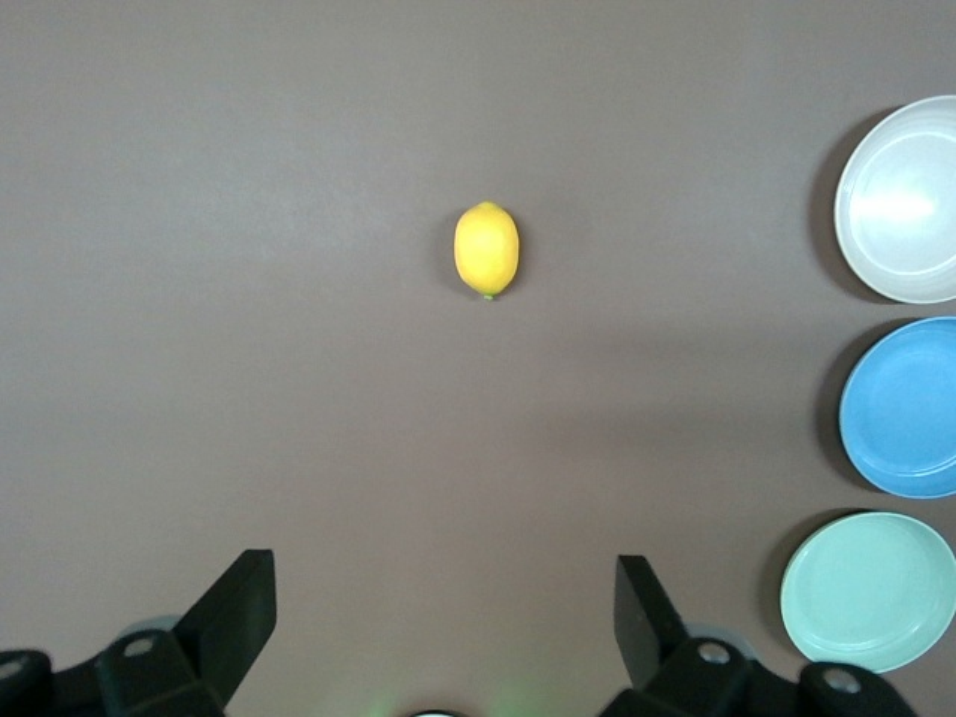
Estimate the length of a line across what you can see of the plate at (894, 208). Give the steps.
Real size: about 18.1 cm
Opposite edges: (895, 112), (895, 299)
Size in pixels = 299 - 112 = 187 px
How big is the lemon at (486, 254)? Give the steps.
Real size: about 9.1 cm
Opposite edges: (486, 202), (486, 298)
Size in pixels = 298 - 202 = 96 px
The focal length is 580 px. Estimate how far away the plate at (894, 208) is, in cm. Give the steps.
Depth = focal length * real size / size in pixels = 580 * 18.1 / 187 = 56.1 cm
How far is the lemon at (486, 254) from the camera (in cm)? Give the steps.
Depth = focal length * real size / size in pixels = 580 * 9.1 / 96 = 55.0 cm
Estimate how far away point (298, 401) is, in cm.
62.3
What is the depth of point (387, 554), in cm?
65.6
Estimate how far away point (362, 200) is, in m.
0.587
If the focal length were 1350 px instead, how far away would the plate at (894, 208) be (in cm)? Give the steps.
Depth = focal length * real size / size in pixels = 1350 * 18.1 / 187 = 130.7 cm
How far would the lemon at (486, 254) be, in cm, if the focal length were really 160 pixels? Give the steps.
Depth = focal length * real size / size in pixels = 160 * 9.1 / 96 = 15.2 cm
